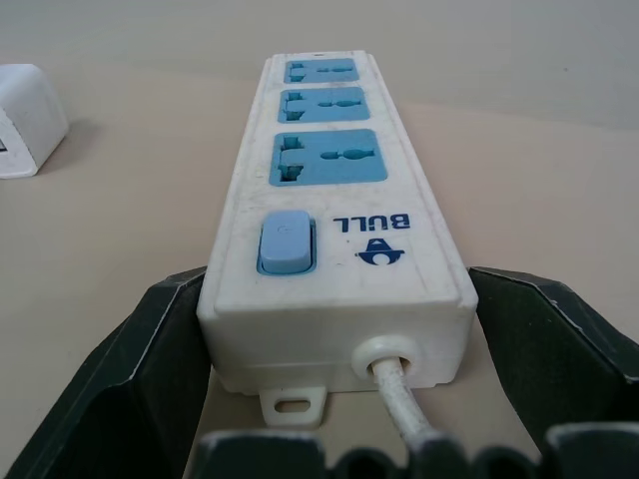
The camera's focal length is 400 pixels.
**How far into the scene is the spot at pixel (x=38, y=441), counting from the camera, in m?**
0.05 metres

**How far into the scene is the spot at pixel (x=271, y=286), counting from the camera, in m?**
0.08 metres

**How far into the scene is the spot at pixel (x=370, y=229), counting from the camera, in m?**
0.09 metres

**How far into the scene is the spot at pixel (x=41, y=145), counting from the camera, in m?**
0.18 metres

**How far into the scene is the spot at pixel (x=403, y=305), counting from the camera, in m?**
0.08 metres

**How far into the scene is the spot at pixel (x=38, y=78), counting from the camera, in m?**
0.19 metres

